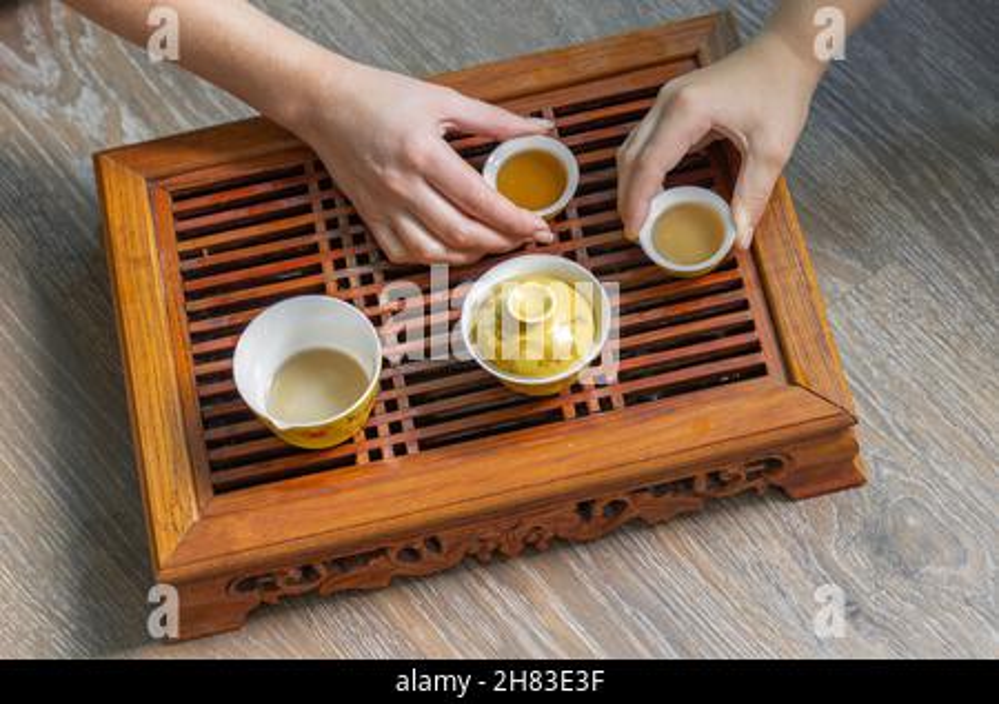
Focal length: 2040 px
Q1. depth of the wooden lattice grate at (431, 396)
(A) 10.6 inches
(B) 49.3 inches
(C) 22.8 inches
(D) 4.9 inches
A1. B

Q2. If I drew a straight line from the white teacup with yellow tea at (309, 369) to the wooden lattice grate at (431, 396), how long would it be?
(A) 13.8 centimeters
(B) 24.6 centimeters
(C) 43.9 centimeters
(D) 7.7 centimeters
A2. D

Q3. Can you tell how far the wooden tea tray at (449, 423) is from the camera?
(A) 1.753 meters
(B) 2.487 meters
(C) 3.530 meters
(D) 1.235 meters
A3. D

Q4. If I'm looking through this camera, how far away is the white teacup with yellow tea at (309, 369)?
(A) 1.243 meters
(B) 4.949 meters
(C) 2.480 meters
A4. A

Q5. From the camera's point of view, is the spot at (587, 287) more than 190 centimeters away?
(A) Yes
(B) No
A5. B

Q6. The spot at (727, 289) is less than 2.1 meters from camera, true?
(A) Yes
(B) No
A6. A

